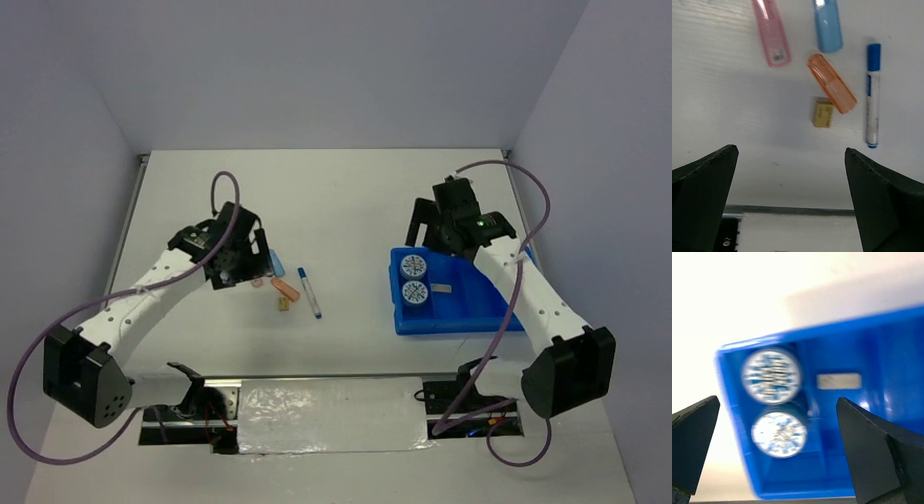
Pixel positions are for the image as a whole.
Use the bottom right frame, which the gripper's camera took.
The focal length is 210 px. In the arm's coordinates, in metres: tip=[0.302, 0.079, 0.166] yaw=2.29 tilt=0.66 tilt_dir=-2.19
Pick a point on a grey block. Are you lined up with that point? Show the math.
Grey block: pixel (838, 381)
Spot straight below the gripper: (792, 376)
Gap right in the picture ≈ 0.053 m
Gap up in the picture ≈ -0.018 m
Picture right, in the arm's axes = (cos(yaw), sin(yaw)) = (cos(2.29), sin(2.29)) = (-0.659, 0.752)
Picture up, in the arm's axes = (-sin(yaw), cos(yaw)) = (-0.752, -0.659)
Move = gap right * picture right + gap up * picture up = 0.053 * (-0.659, 0.752) + (-0.018) * (-0.752, -0.659) = (-0.021, 0.052) m
New position = tip + move = (0.302, 0.079) + (-0.021, 0.052) = (0.281, 0.131) m
Length of the move = sqrt((-0.021)^2 + 0.052^2) = 0.056 m
Lined up (within 0.02 m)? 0.056 >= 0.02, so no
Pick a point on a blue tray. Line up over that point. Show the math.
Blue tray: pixel (907, 376)
Spot straight below the gripper: (792, 376)
Gap right in the picture ≈ 0.143 m
Gap up in the picture ≈ -0.012 m
Picture right, in the arm's axes = (cos(yaw), sin(yaw)) = (cos(2.29), sin(2.29)) = (-0.659, 0.752)
Picture up, in the arm's axes = (-sin(yaw), cos(yaw)) = (-0.752, -0.659)
Move = gap right * picture right + gap up * picture up = 0.143 * (-0.659, 0.752) + (-0.012) * (-0.752, -0.659) = (-0.085, 0.115) m
New position = tip + move = (0.302, 0.079) + (-0.085, 0.115) = (0.217, 0.194) m
Length of the move = sqrt((-0.085)^2 + 0.115^2) = 0.143 m
Lined up before moving (within 0.02 m)? 0.143 >= 0.02, so no
